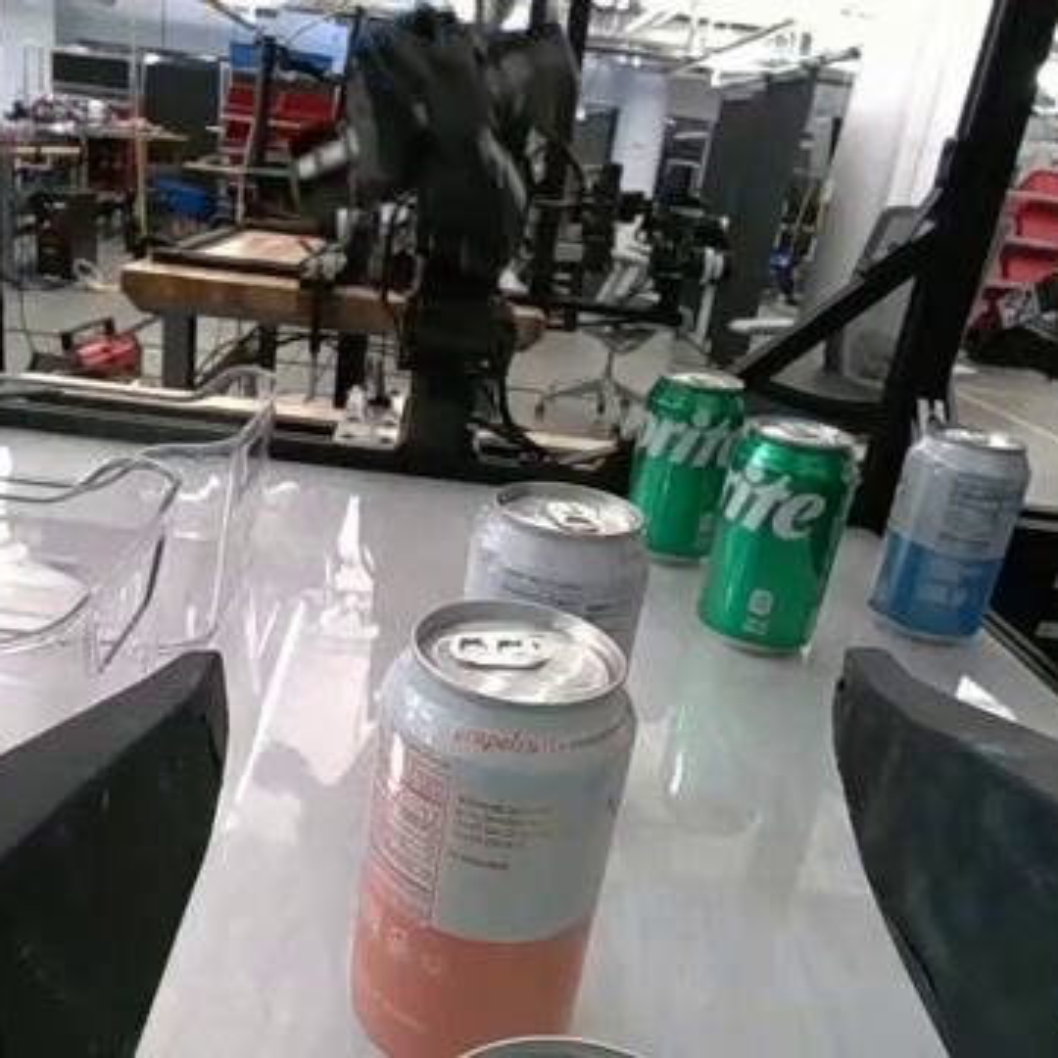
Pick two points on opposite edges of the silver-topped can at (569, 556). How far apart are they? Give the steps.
True span: about 6.5 cm
Opposite edges: (476, 523), (645, 583)
Span in the image = sqrt((645 - 476)^2 + (583 - 523)^2) = 179 px
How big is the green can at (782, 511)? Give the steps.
True span: about 12.9 cm
Opposite edges: (749, 646), (805, 420)
Span in the image = sqrt((805 - 749)^2 + (646 - 420)^2) = 233 px
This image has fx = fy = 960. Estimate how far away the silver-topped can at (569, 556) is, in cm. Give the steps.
Distance = focal length * true span / span in the image = 960 * 6.5 / 179 = 34.9 cm
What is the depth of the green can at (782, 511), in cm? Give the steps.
Distance = focal length * true span / span in the image = 960 * 12.9 / 233 = 53.2 cm
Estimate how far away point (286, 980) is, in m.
0.29
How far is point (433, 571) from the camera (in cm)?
58.3
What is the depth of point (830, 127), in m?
3.33
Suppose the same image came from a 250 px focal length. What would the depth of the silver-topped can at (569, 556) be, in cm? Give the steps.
Distance = focal length * true span / span in the image = 250 * 6.5 / 179 = 9.1 cm
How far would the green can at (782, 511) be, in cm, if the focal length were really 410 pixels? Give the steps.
Distance = focal length * true span / span in the image = 410 * 12.9 / 233 = 22.7 cm
